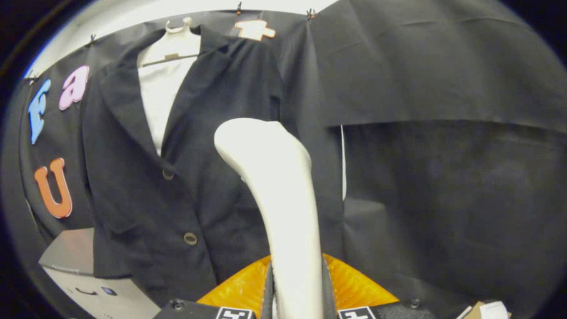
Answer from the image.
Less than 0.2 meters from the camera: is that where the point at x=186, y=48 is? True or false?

False.

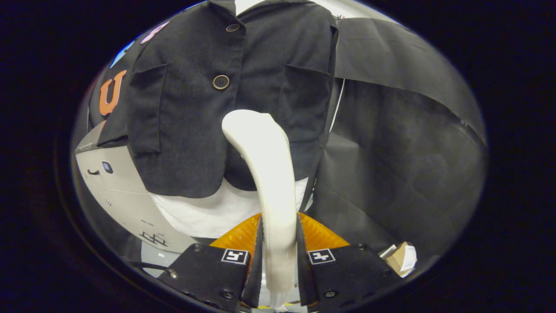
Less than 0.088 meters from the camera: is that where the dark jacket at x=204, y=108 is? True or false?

False.

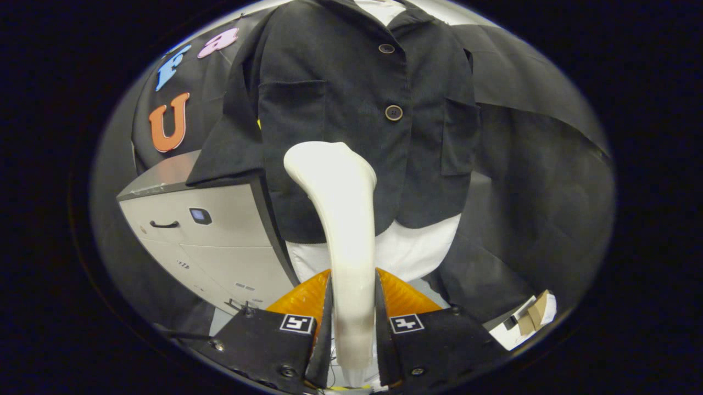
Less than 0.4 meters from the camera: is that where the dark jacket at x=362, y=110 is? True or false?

True.

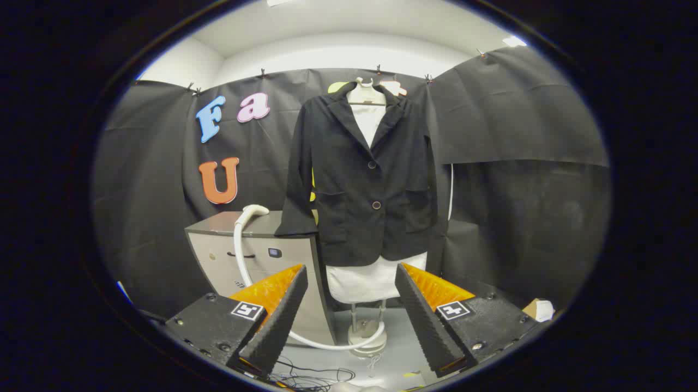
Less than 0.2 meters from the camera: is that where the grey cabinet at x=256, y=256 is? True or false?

False.

